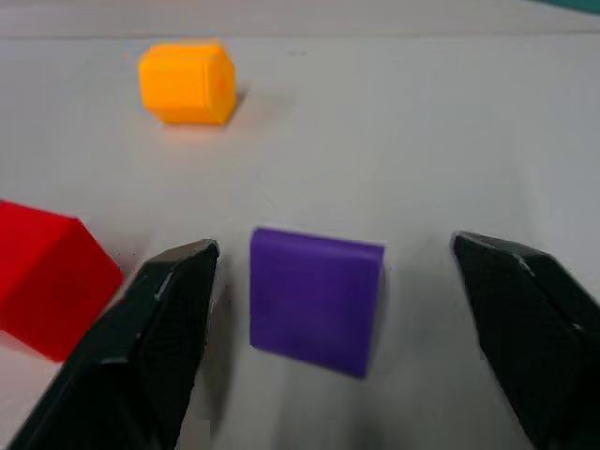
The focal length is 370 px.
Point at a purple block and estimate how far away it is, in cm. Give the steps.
Pixel: (317, 298)
Endpoints: (250, 293), (377, 312)
Apparent span = sqrt((377 - 250)**2 + (312 - 293)**2) = 128 px
True span ~ 3.0 cm
Depth = focal length * true span / apparent span = 370 * 3.0 / 128 = 8.7 cm
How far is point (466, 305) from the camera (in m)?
0.095
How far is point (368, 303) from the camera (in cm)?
8.1
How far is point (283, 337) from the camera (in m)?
0.089
